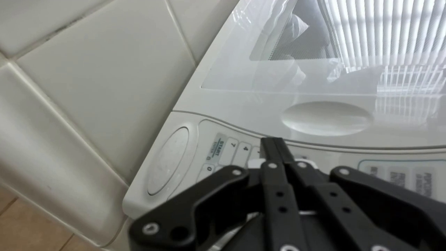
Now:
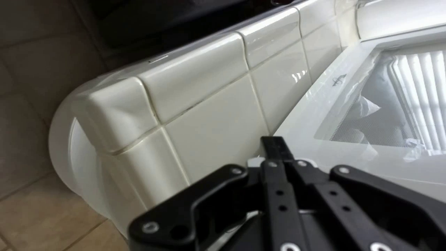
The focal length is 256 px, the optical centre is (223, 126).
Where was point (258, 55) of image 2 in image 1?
out of view
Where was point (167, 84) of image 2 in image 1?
out of view
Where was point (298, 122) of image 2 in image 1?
[228, 43]
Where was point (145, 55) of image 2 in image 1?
out of view
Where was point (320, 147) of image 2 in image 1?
[257, 71]
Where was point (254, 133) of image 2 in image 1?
[176, 64]
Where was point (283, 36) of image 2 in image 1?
out of view
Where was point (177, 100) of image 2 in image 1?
[29, 11]
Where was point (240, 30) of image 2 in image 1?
out of view
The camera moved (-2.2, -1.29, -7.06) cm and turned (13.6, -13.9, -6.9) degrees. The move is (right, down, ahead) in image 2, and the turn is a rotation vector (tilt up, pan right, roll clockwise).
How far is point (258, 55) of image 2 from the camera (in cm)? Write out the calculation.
In image 1: out of view, so can't triangulate
Depth ≈ 34.9 cm
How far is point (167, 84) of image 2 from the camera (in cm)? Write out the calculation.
In image 1: out of view, so can't triangulate
Depth ≈ 25.3 cm
